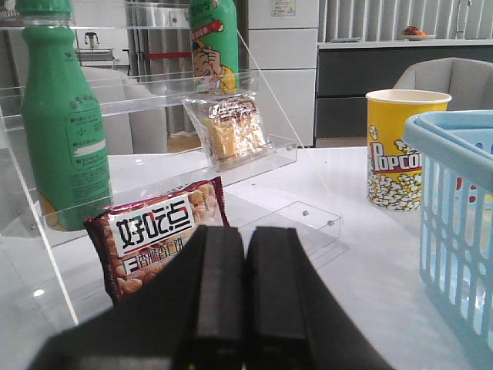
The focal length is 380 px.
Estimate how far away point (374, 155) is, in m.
0.594
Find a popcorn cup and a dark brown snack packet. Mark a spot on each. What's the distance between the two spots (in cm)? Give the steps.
Popcorn cup: at (394, 163), depth ~ 57.6 cm
Dark brown snack packet: at (139, 235), depth ~ 33.8 cm
Gap across the image ~ 32.7 cm
Depth gap = 57.6 - 33.8 = 23.8 cm
Total distance = sqrt(gap across the image**2 + depth gap**2) = sqrt(32.7**2 + 23.8**2) = 40.4 cm
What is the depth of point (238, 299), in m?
0.083
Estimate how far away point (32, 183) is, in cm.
37.5
